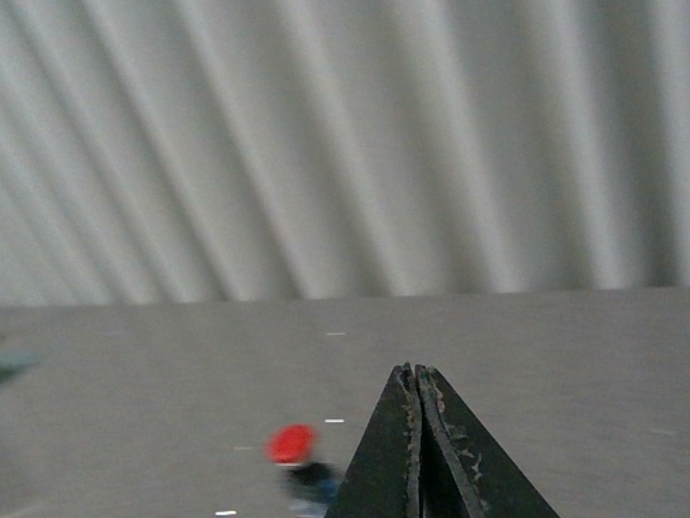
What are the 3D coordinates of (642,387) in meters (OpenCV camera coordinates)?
(0.249, 0.108, 0.466)

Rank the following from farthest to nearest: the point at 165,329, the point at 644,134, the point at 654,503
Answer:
the point at 165,329
the point at 644,134
the point at 654,503

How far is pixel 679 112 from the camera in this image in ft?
1.641

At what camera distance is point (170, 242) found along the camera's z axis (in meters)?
0.876

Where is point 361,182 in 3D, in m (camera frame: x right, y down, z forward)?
(0.021, -0.095, 0.700)

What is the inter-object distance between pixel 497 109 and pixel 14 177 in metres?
0.771

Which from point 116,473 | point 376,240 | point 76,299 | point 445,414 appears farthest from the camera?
point 76,299

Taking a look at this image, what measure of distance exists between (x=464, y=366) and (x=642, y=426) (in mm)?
181

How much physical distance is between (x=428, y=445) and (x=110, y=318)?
1.116 meters

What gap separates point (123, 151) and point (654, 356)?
0.709 m

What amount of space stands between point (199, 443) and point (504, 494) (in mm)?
602

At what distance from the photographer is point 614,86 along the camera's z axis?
0.529m

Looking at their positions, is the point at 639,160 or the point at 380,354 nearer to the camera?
the point at 639,160

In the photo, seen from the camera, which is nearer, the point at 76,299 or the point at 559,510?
the point at 559,510

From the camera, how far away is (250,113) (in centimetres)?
70.0

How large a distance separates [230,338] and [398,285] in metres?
0.260

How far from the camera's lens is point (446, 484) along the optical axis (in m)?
0.074

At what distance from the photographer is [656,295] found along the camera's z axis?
0.563 metres

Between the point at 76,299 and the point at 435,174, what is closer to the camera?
the point at 435,174

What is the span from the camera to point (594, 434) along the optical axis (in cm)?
44.2

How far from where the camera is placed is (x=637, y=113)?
0.527 metres

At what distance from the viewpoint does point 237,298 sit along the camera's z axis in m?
0.934

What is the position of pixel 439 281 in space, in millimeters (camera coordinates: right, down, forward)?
(123, 29, 732)
